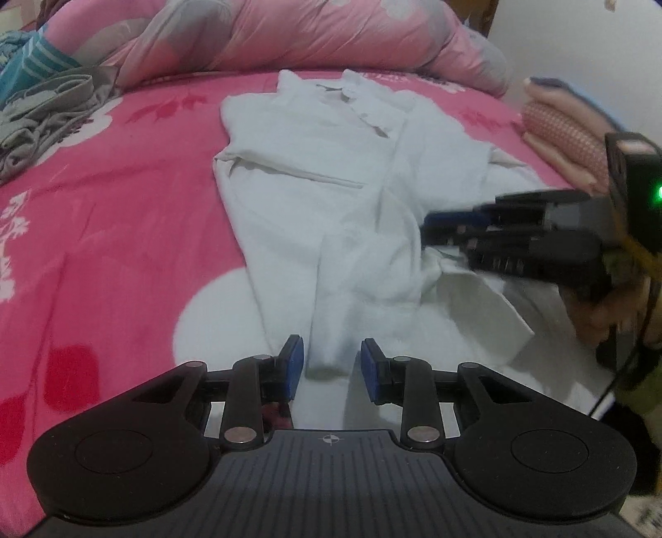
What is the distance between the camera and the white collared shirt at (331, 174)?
27.8 cm
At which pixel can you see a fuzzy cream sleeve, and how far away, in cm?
not in view
